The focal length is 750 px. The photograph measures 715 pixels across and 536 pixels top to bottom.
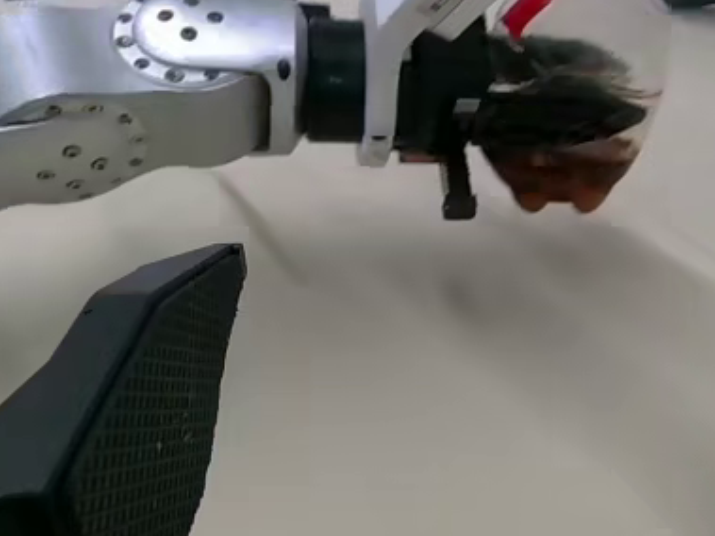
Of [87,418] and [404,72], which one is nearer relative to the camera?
[87,418]

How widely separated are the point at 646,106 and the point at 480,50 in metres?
0.086

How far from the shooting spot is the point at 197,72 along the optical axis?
0.873ft

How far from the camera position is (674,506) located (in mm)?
264

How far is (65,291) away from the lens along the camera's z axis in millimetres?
340

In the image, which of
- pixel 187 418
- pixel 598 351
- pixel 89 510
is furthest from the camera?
pixel 598 351

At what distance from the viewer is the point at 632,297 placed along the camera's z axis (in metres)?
0.347

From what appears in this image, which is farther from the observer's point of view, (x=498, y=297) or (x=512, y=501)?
(x=498, y=297)

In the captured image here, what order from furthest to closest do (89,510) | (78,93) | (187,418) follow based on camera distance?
(78,93) > (187,418) > (89,510)

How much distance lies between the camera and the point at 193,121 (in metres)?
0.272

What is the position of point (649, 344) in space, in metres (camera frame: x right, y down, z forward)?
(0.130, 0.034, 0.324)

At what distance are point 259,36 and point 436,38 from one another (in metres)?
0.066

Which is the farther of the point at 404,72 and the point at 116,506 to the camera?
the point at 404,72

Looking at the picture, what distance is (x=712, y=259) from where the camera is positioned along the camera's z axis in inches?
14.63

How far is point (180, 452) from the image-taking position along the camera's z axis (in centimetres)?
8.2

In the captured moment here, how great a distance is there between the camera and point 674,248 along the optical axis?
0.378 meters

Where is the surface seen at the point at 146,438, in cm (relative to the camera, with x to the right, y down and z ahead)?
(-2.0, 1.6, 7.4)

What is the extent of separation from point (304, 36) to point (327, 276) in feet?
0.383

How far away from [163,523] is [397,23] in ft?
0.700

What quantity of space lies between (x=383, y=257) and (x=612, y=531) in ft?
0.532

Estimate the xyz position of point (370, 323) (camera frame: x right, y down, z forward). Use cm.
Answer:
(0.7, 2.4, 32.9)

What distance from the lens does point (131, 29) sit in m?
0.270
